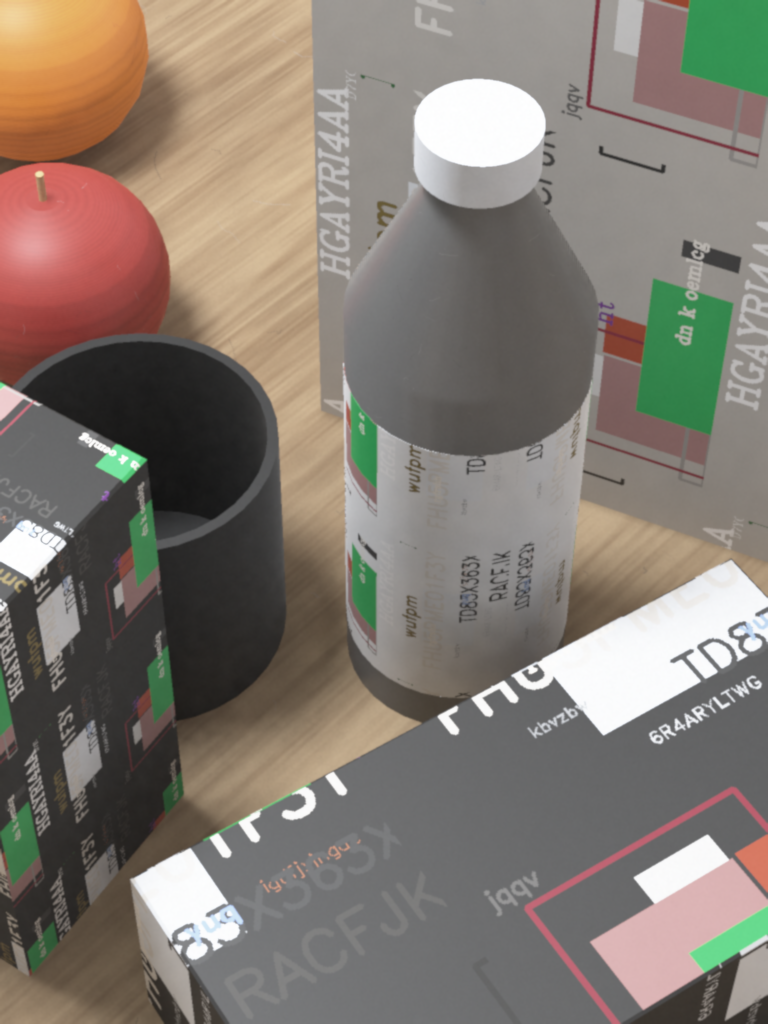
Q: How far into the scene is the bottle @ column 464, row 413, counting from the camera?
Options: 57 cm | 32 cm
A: 57 cm
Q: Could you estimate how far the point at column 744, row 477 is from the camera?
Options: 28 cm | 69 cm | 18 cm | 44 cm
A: 69 cm
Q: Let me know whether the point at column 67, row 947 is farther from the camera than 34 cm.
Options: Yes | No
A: Yes
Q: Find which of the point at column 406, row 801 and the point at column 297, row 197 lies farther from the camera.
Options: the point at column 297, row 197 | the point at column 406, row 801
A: the point at column 297, row 197
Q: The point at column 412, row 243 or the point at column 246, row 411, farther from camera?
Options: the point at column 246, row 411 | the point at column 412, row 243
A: the point at column 246, row 411
